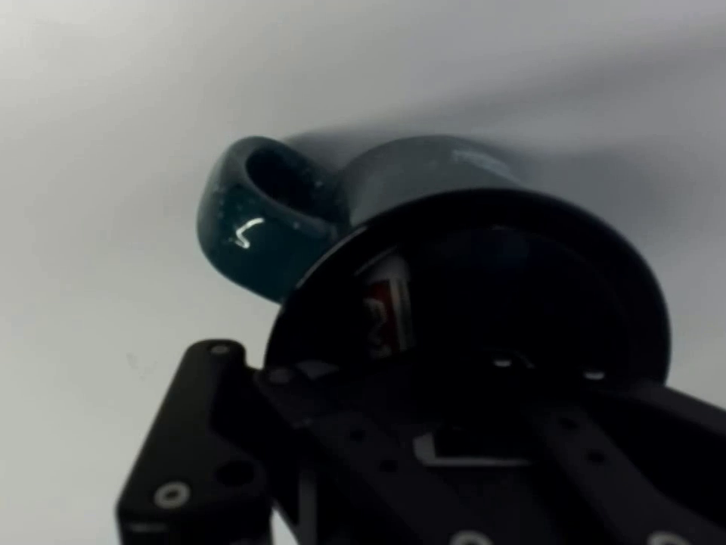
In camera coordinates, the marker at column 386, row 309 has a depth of 0.148 metres.
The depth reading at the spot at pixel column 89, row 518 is 0.280 metres.
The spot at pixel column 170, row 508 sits 0.081 metres from the camera.
